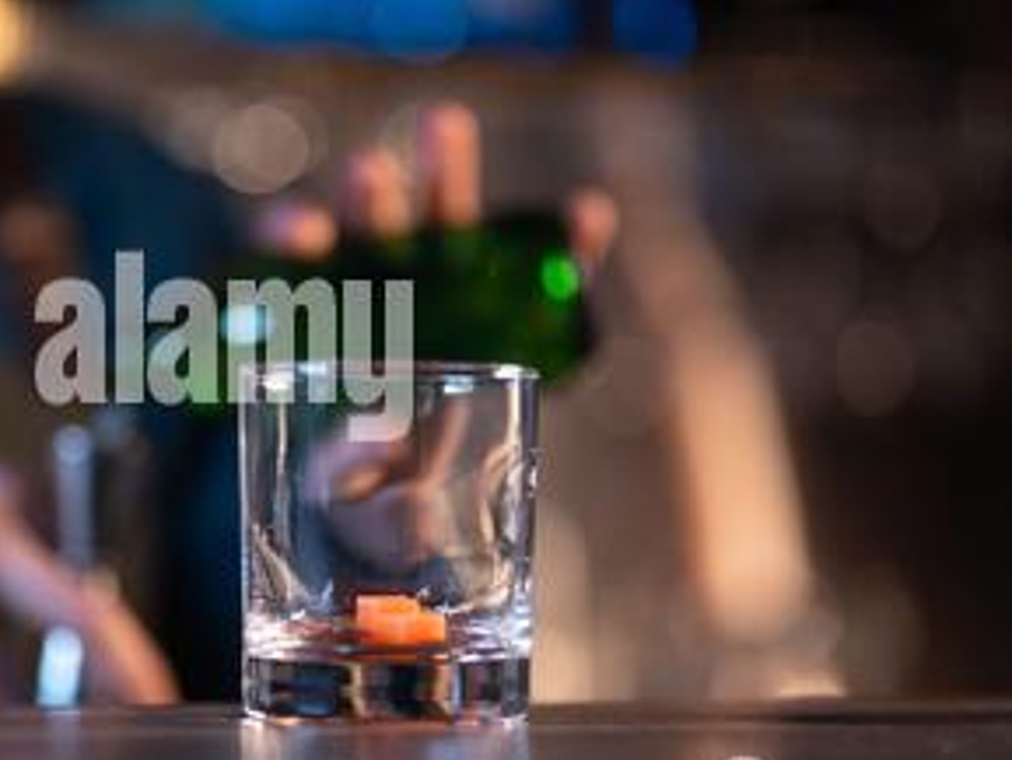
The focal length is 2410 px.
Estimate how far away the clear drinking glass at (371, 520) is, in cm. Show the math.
Opposite edges: (416, 362), (416, 721)
Real size ≈ 10.8 cm
Size in the image = 721 − 362 = 359 px
Depth = focal length × real size / size in the image = 2410 × 10.8 / 359 = 72.5 cm
